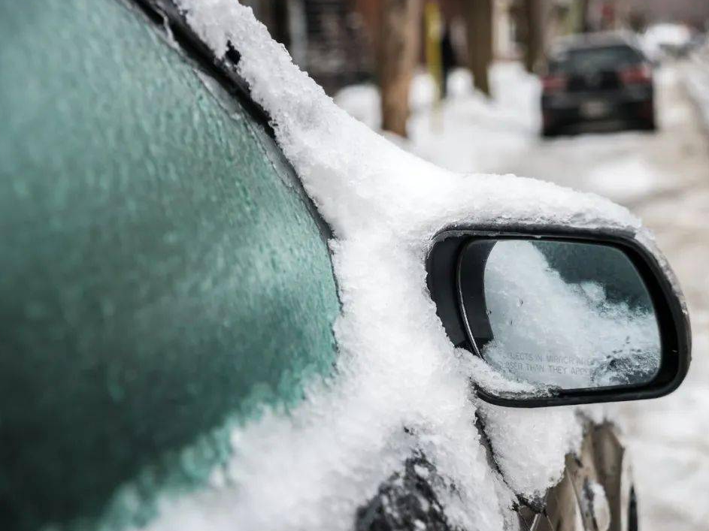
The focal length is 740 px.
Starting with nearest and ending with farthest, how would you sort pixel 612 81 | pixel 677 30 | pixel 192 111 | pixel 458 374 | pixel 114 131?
pixel 114 131
pixel 192 111
pixel 458 374
pixel 612 81
pixel 677 30

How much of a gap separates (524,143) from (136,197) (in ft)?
41.3

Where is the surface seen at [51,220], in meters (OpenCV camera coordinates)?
(-0.28, -0.04, 0.68)

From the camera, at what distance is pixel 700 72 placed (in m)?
36.0

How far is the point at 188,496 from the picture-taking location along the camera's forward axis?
29.3 inches

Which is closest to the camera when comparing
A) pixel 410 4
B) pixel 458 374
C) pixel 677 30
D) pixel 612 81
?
pixel 458 374

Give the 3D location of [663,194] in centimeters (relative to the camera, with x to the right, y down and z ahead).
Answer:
(350, -80, 835)

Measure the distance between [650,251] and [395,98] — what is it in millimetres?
9350

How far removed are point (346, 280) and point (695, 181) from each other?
8984mm

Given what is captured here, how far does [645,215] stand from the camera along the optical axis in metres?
7.44

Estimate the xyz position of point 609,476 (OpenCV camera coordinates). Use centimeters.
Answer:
(57, 48, 167)

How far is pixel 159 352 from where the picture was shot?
76 cm

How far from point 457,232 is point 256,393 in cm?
46

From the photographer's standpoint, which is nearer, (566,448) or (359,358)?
(359,358)

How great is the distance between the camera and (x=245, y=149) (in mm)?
1022

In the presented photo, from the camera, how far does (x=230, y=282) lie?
88 cm

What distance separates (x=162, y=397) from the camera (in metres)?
0.75

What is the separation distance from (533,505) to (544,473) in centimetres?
8

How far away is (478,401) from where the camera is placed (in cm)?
116

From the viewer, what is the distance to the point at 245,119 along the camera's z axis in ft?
3.45

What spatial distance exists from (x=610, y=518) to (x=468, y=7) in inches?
707

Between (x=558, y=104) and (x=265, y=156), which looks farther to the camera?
(x=558, y=104)

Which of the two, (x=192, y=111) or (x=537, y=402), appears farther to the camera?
(x=537, y=402)
